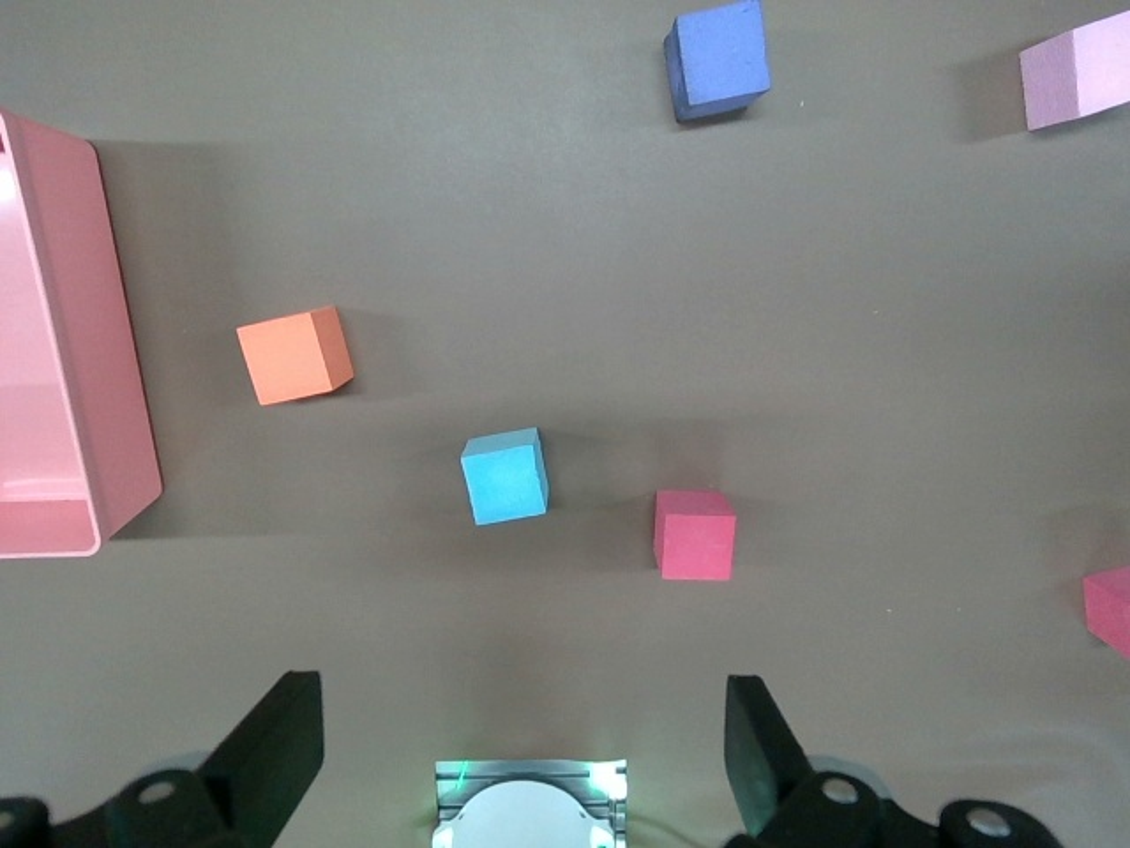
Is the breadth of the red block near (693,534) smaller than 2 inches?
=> No.
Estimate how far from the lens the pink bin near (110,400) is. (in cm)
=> About 53.6 centimeters from the camera.
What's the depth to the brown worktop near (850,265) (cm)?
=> Close to 56.9 centimeters.
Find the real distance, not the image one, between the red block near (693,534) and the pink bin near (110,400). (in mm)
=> About 478 millimeters apart.
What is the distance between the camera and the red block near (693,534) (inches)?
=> 22.2 inches from the camera.
